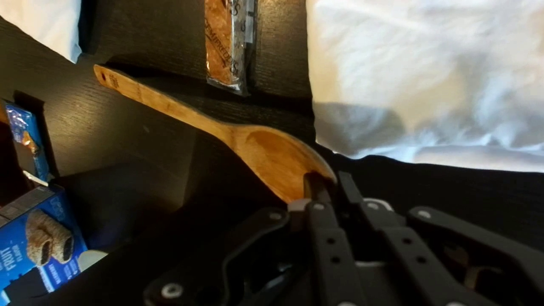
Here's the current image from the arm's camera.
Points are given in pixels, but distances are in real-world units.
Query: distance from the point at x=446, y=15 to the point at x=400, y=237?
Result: 16.0 cm.
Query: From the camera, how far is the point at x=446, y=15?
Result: 19.2 cm.
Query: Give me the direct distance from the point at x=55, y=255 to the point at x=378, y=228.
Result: 58.9 cm.
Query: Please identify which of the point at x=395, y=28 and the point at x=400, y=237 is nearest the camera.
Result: The point at x=400, y=237.
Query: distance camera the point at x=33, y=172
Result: 47.8 cm.
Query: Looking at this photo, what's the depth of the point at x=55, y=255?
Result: 51.8 cm.
